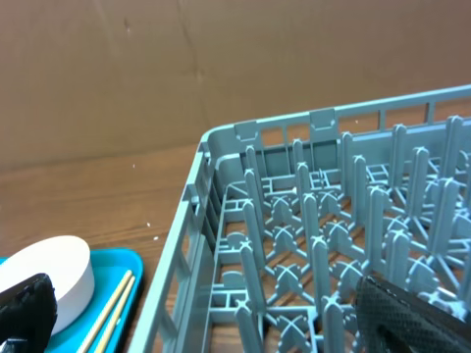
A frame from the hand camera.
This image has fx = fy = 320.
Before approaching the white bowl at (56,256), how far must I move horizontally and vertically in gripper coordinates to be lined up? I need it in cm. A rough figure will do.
left by 18, then down by 17

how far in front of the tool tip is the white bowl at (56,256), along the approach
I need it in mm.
228

